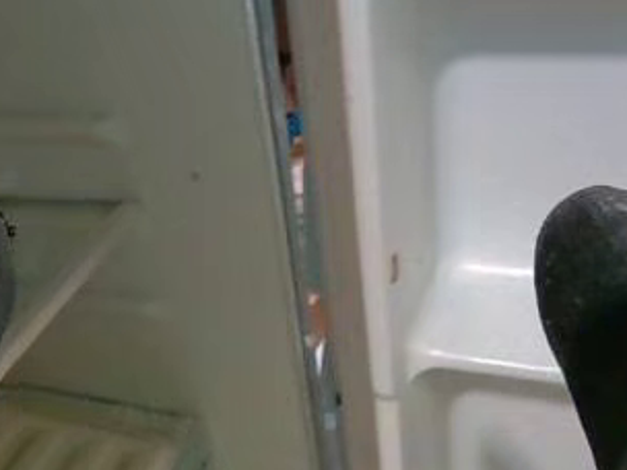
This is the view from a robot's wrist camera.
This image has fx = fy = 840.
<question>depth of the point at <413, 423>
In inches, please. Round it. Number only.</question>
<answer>17</answer>
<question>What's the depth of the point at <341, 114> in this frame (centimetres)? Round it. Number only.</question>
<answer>33</answer>
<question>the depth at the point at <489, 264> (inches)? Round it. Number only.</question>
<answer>17</answer>
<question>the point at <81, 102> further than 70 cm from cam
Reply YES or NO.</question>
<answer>NO</answer>
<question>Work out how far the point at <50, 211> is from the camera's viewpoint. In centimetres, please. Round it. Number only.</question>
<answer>50</answer>
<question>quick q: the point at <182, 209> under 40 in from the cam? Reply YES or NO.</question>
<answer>YES</answer>
